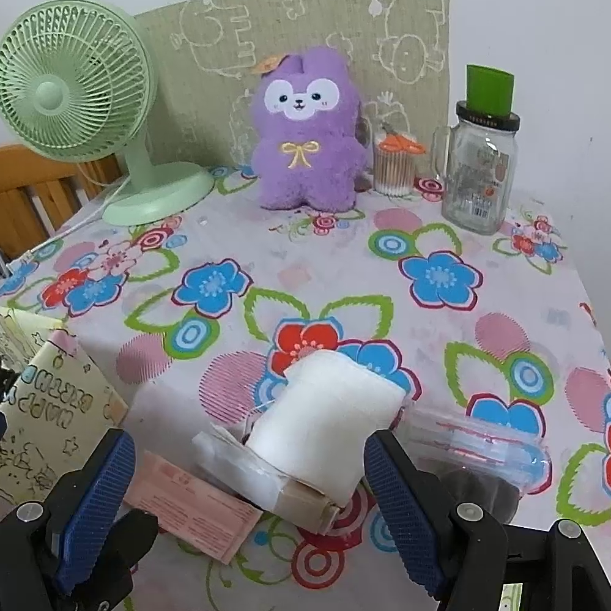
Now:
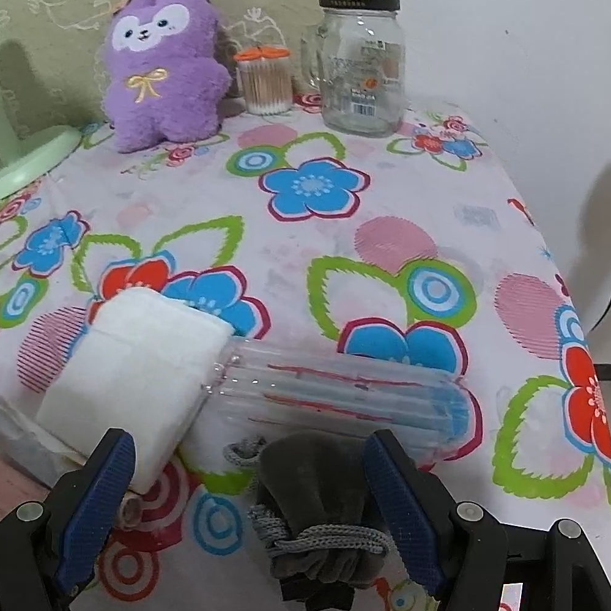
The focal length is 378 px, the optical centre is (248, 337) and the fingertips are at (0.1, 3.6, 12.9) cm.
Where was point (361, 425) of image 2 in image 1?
[487, 467]
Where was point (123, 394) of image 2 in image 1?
[331, 435]
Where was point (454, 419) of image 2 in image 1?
[536, 467]
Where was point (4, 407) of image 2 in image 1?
[220, 435]
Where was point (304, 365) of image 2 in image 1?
[455, 423]
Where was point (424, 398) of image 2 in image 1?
[521, 451]
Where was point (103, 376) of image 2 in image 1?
[314, 420]
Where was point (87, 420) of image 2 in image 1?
[303, 455]
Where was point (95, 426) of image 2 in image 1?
[309, 460]
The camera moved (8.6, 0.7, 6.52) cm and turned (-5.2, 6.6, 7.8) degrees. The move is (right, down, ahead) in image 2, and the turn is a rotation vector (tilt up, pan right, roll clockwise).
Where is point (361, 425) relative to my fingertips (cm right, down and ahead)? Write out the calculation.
Match in image 1: (487, 467)
Lens distortion: too large to triangulate
Depth by eye ≈ 13.6 cm
Right of the camera ≈ 4.3 cm
Down from the camera ≈ 3.3 cm
Offset = (right, down, depth) − fingertips = (4.3, 3.3, 13.6) − (0.1, 3.6, 12.9) = (4.2, -0.3, 0.7) cm
Between the fingers? maybe
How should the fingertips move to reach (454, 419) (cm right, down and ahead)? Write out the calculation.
Match in image 1: (536, 467)
Lens distortion: too large to triangulate
Depth by eye ≈ 15.3 cm
Right of the camera ≈ 9.5 cm
Down from the camera ≈ 3.8 cm
Offset = (right, down, depth) − fingertips = (9.5, 3.8, 15.3) − (0.1, 3.6, 12.9) = (9.4, 0.2, 2.4) cm
Between the fingers? no
